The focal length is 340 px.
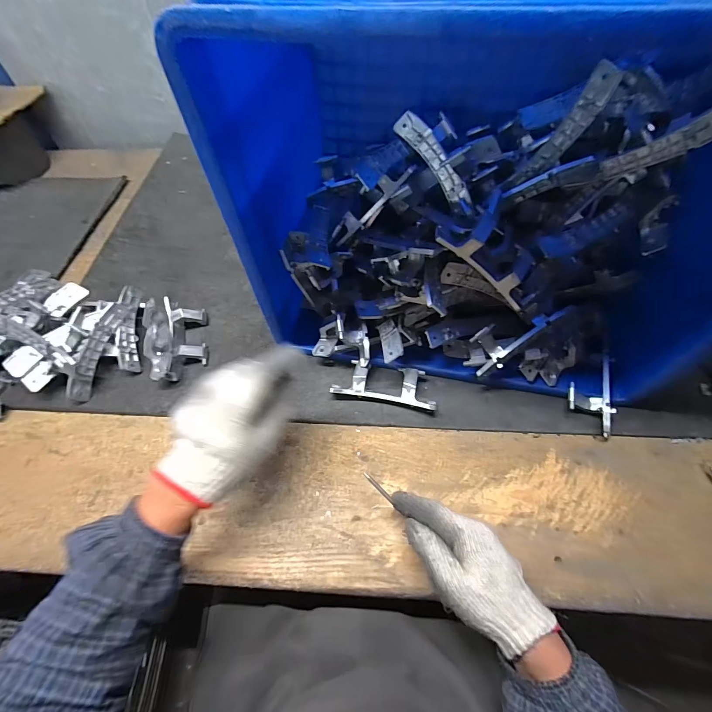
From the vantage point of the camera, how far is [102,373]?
1.773ft

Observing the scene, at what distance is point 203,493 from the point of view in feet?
1.002

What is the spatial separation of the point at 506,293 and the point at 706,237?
0.220 meters

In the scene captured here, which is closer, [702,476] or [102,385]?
[702,476]

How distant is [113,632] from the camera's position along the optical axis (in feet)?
0.892

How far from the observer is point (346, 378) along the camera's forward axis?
53.7 cm

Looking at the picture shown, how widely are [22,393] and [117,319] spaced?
0.586ft

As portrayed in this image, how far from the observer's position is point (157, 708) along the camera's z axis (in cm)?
76.8

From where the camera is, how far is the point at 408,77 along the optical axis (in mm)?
474

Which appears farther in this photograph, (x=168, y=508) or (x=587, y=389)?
(x=587, y=389)

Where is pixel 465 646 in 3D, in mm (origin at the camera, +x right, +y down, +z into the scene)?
(135, 359, 425)

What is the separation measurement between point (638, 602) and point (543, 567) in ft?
0.312

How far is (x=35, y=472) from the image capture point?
1.548ft

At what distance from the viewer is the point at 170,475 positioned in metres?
0.304

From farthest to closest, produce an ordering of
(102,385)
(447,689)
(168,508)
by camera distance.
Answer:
1. (102,385)
2. (447,689)
3. (168,508)

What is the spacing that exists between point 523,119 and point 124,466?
27.26 inches

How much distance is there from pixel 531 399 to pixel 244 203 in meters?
0.461

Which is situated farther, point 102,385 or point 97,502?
point 102,385

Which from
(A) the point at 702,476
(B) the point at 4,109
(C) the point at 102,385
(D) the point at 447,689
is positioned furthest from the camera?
(B) the point at 4,109

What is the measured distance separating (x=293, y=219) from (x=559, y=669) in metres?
0.566

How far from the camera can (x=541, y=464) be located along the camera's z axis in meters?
0.452

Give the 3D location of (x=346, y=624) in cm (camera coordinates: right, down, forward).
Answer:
(-1.2, 33.3, 42.6)

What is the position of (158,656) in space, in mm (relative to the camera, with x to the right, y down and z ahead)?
(-458, 697, 798)
